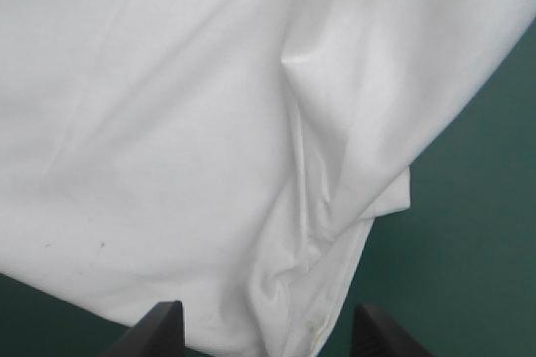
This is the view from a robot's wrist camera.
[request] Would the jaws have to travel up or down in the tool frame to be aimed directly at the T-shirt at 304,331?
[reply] down
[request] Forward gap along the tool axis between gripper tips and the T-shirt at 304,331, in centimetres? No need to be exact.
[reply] 9
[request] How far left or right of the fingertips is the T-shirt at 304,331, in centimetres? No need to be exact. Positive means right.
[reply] 2
